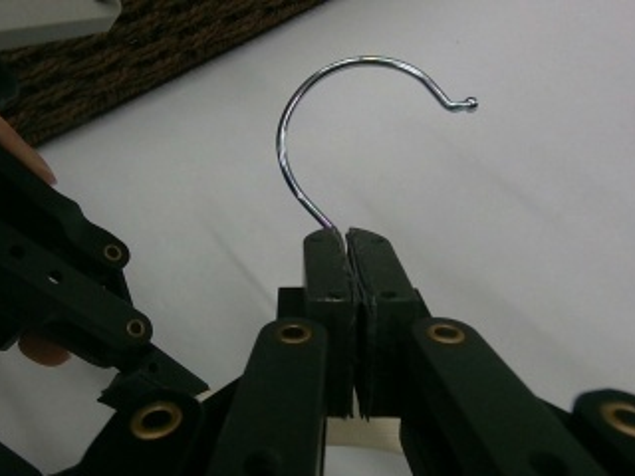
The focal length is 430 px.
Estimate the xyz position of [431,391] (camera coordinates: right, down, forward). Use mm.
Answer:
(16, 22, 61)

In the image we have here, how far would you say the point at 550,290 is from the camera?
0.169 m

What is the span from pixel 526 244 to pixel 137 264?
0.163m

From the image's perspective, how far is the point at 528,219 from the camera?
185 millimetres

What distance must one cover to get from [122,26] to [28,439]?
17.7cm

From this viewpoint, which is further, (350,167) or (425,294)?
(350,167)

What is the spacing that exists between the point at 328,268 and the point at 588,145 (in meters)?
0.179

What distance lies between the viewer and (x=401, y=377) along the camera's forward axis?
0.076 m

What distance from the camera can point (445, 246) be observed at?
18.0 centimetres

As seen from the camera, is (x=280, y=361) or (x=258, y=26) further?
(x=258, y=26)

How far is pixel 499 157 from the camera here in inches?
7.98

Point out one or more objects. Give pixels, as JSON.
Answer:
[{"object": "chrome hook", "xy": [280, 139]}]

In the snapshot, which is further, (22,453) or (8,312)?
(22,453)

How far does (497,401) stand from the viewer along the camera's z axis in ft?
0.180

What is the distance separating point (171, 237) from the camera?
0.188m

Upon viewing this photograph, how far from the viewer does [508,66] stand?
0.233m

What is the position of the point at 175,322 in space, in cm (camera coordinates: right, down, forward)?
(-5.6, 3.3, 16.8)

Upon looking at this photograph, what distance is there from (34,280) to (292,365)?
7.6cm
